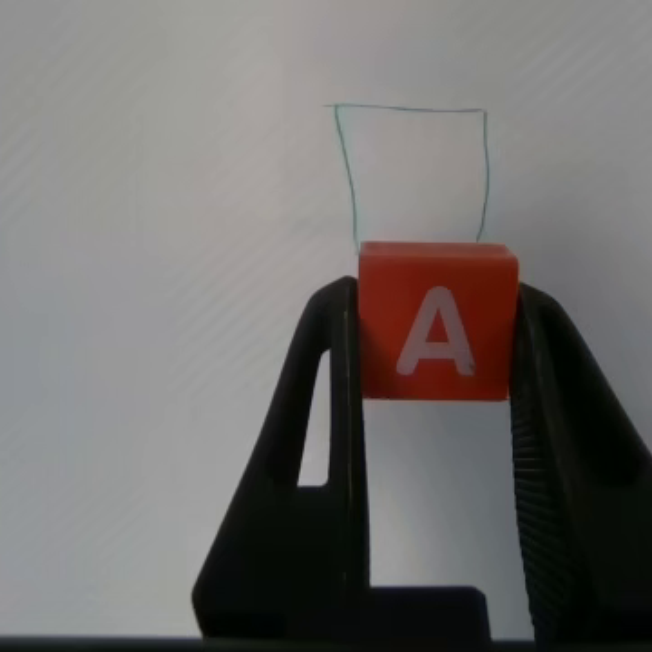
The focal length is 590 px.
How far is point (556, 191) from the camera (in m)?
0.193
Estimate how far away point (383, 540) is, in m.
0.224
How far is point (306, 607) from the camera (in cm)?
6.3
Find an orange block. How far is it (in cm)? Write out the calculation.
Location: (435, 288)
Edge pixels: (361, 321), (513, 321)
Apparent size = 513 − 361 = 152 px
Actual size ≈ 2.8 cm
Depth = focal length × actual size ÷ apparent size = 590 × 2.8 ÷ 152 = 10.9 cm
